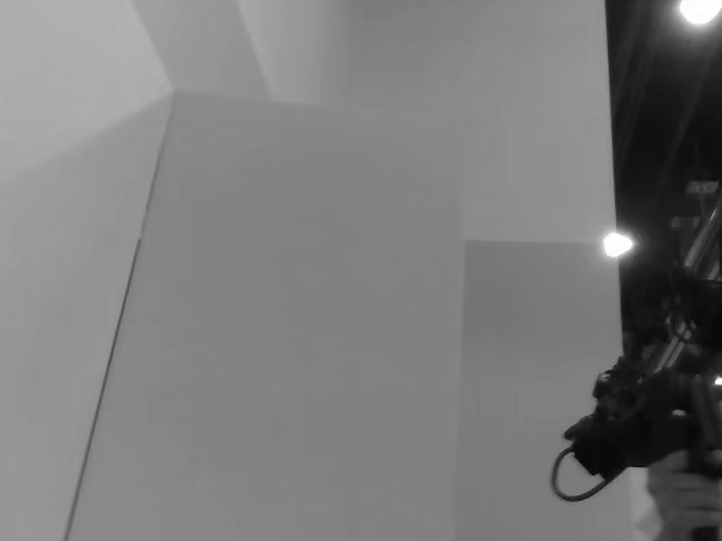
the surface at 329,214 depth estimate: 40.1 inches
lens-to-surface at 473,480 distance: 69.2 inches
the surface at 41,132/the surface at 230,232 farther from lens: the surface at 230,232
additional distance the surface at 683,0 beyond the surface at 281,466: 112.9 inches
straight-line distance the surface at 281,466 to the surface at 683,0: 138.1 inches
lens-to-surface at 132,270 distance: 38.3 inches
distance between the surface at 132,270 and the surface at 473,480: 40.3 inches
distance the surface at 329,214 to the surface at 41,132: 14.0 inches
